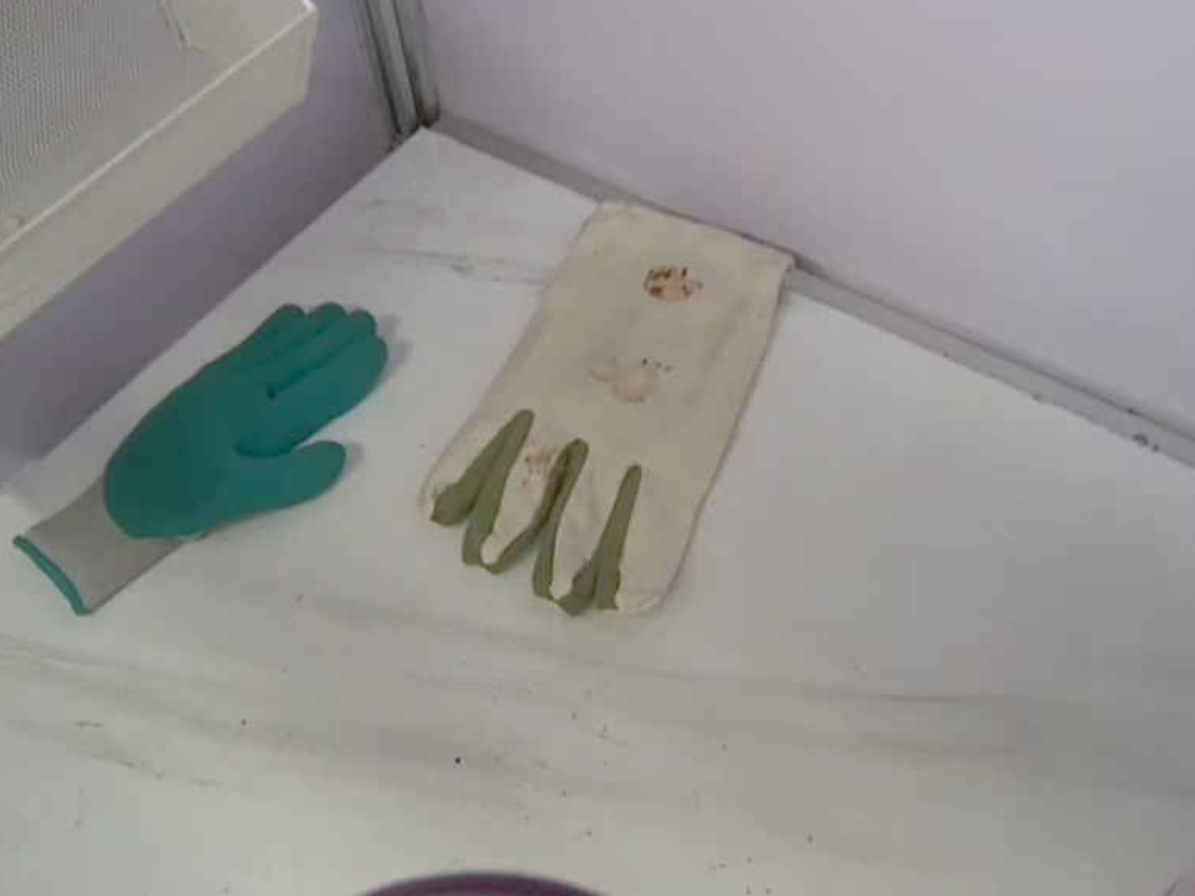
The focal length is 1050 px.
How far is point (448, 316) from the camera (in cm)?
63.9
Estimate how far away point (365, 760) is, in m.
0.491
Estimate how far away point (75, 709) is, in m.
0.534
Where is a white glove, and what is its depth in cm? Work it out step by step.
Position in the image: (579, 468)
Edges: (514, 352), (723, 456)
Span in pixels = √((723 − 514)² + (456 − 352)²) = 233 px
True span ≈ 13.3 cm
Distance = focal length × true span ÷ span in pixels = 1050 × 13.3 ÷ 233 = 59.9 cm
